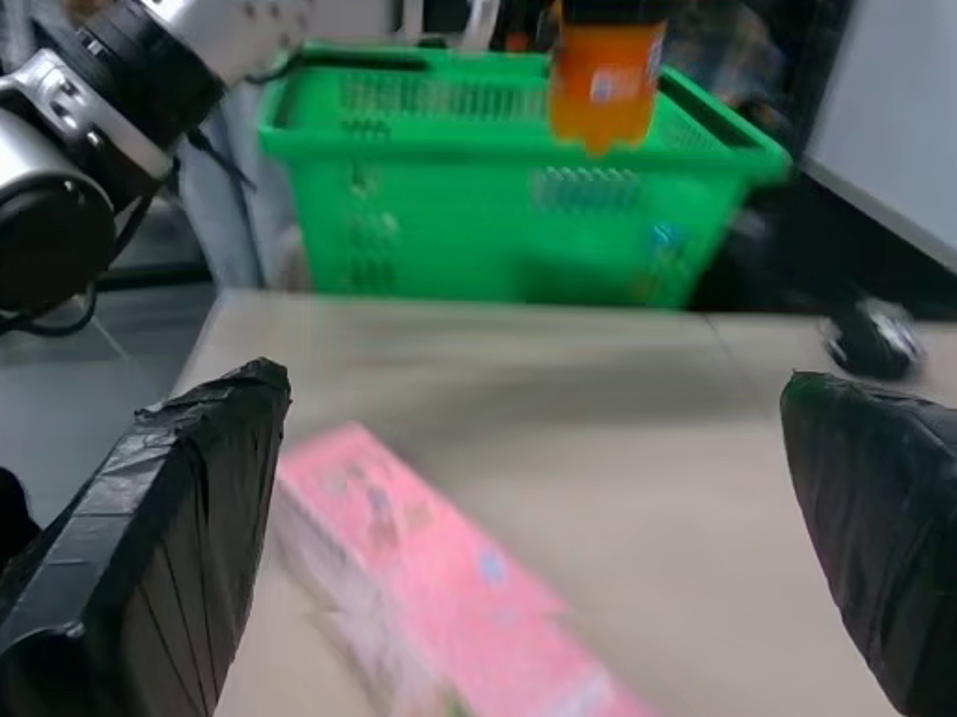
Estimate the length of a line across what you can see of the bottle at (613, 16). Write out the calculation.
True size ≈ 5.1 cm
Edge pixels: (558, 12), (662, 21)
Size in pixels = √((662 − 558)² + (21 − 12)²) = 104 px
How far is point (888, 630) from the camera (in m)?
0.075
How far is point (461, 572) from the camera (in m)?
0.290
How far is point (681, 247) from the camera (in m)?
0.619
